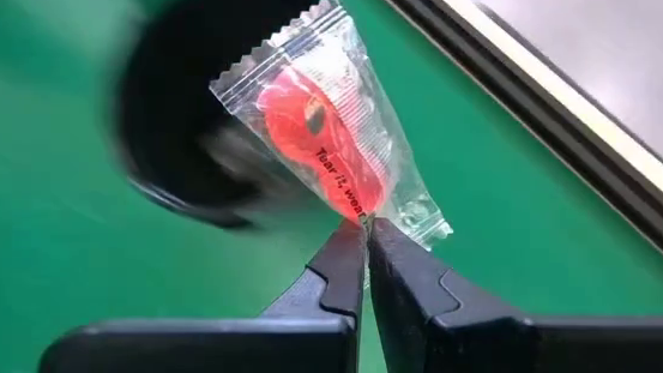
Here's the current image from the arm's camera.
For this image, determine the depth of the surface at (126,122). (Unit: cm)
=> Roughly 22.3 centimeters.
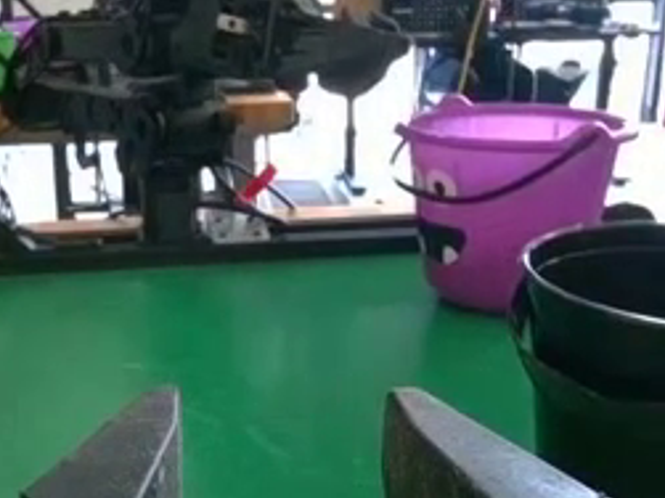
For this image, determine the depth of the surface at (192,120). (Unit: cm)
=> Roughly 73.0 centimeters.
